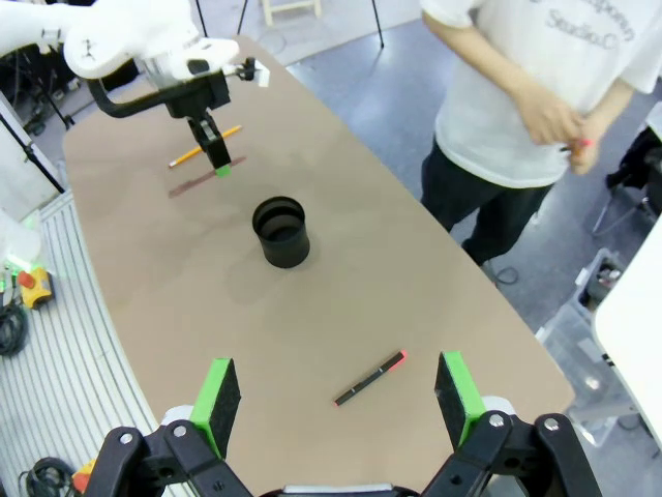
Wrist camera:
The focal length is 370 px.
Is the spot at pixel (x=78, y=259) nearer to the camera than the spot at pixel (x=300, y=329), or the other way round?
the spot at pixel (x=300, y=329)

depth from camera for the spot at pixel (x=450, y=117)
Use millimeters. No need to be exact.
approximately 739 mm

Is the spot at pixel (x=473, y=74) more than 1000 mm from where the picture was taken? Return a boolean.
false

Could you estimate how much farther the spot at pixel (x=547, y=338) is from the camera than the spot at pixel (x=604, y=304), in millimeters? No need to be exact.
approximately 764 mm

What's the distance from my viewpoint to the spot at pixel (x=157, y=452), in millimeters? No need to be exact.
approximately 89 mm

